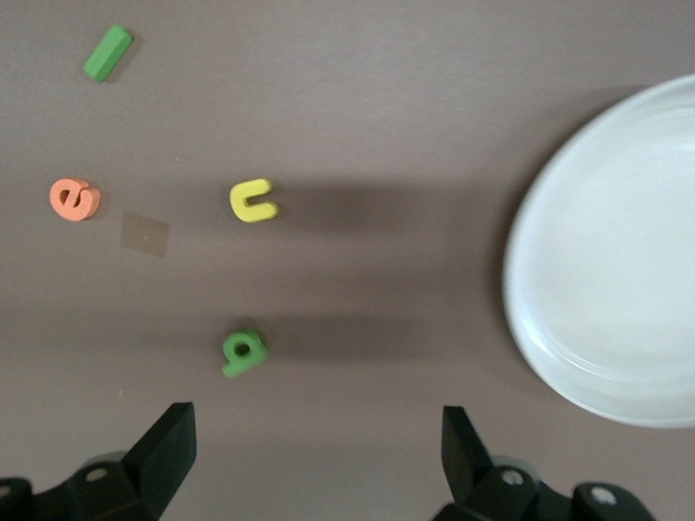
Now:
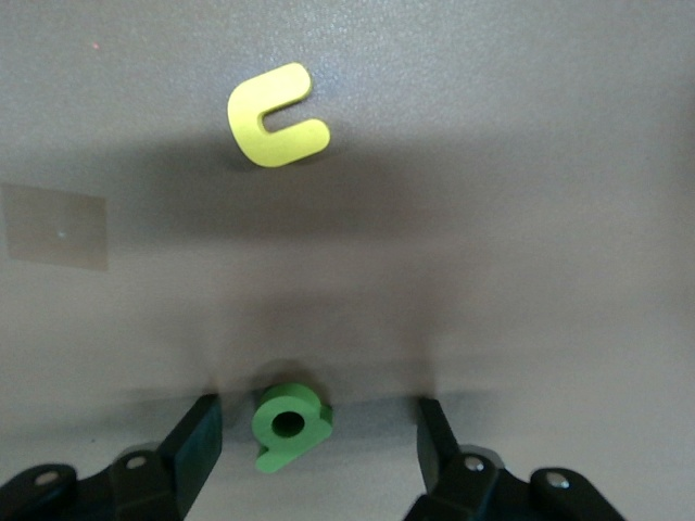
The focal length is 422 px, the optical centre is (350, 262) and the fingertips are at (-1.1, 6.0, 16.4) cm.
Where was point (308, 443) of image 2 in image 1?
[252, 363]
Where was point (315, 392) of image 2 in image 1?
[258, 335]
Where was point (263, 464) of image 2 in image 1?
[226, 371]
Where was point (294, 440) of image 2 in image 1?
[244, 359]
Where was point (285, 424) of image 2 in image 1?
[240, 349]
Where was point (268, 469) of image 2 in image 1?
[229, 375]
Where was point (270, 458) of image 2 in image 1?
[230, 368]
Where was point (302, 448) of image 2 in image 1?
[248, 365]
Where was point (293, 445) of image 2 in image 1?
[243, 362]
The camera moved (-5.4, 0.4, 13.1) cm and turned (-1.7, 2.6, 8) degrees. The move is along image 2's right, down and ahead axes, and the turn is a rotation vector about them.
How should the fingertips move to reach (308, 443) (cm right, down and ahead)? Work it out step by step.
In image 1: (252, 363)
Lens distortion: small
Corrected for the turn = (252, 363) rotated by (1.7, -2.6, -8) degrees = (247, 365)
Disparity in y = 365 - 443 = -78 px
Pixels from centre = 365 - 262 = 103 px
Depth = (focal length * move down - pixels from centre * move ahead) / disparity = (422 * 0.4 - 103 * 13.1) / (-78) = (168.8 - 1349.3) / (-78) = -1180.5 / (-78) = 15.1 cm
Right of the camera = (x - centre x) * depth / focal length = (308 - 350) * 15.1 / 422 = -1.5 cm
Down from the camera = (y - centre y) * depth / focal length = (443 - 262) * 15.1 / 422 = 6.5 cm
Offset = (right, down, depth) - fingertips = (-1.5, 6.5, 15.1) - (-1.1, 6.0, 16.4) = (-0.4, 0.5, -1.3) cm
Between the fingers? yes
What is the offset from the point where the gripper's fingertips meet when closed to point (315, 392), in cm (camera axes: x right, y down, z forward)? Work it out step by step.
In image 1: (258, 335)
Lens distortion: small
Corrected for the turn = (258, 335) rotated by (1.7, -2.6, -8) degrees = (249, 336)
Disparity in x = 249 - 315 = -66 px
Pixels from centre = 249 - 350 = -101 px
Depth = (focal length * move right - pixels from centre * move ahead) / disparity = (422 * (-5.4) - (-101) * 13.1) / (-66) = (-2278.8 - (-1323.1)) / (-66) = -955.7 / (-66) = 14.5 cm
Right of the camera = (x - centre x) * depth / focal length = (315 - 350) * 14.5 / 422 = -1.2 cm
Down from the camera = (y - centre y) * depth / focal length = (392 - 262) * 14.5 / 422 = 4.5 cm
Offset = (right, down, depth) - fingertips = (-1.2, 4.5, 14.5) - (-1.1, 6.0, 16.4) = (-0.1, -1.5, -1.9) cm
Between the fingers? maybe
